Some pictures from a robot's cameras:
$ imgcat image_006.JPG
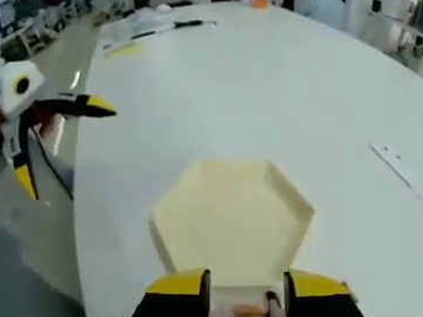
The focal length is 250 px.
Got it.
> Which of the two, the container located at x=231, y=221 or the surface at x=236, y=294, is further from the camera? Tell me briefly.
Farther: the container located at x=231, y=221
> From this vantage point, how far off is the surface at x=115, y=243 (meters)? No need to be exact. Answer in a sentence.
That's 0.34m.
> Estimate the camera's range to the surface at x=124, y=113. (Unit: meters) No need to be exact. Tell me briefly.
Depth: 0.57m.
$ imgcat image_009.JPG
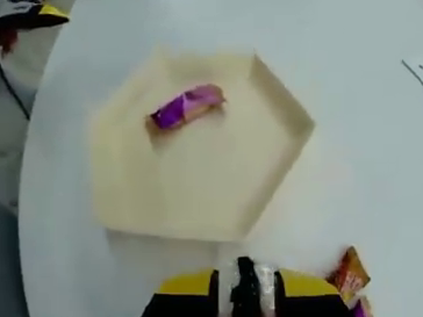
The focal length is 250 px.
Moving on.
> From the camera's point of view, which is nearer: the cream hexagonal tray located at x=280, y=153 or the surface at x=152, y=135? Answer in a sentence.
It's the cream hexagonal tray located at x=280, y=153.
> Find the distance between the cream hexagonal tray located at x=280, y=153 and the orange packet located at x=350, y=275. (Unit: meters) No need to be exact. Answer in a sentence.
That's roughly 0.12m.
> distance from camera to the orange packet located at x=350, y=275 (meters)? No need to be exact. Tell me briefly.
Maybe 0.15m.
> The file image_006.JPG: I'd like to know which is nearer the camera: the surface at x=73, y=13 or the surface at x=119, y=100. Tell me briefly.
Going with the surface at x=119, y=100.
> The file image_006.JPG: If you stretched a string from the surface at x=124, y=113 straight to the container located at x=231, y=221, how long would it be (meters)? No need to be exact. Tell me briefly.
roughly 0.39m
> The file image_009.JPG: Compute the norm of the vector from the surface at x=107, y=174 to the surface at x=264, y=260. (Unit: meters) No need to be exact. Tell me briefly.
Just about 0.17m.
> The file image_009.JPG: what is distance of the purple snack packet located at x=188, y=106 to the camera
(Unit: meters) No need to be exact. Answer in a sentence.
It's about 0.24m away.
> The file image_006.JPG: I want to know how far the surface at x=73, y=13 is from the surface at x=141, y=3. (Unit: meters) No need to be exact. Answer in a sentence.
It comes to 2.13m.
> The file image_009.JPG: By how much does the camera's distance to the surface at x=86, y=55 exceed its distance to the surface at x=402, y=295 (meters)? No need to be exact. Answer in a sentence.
My estimate is 0.24m.
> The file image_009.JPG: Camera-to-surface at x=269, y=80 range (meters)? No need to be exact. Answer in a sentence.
It's roughly 0.24m from the lens.
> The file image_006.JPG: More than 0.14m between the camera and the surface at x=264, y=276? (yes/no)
Yes
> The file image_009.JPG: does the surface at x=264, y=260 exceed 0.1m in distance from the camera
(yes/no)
Yes
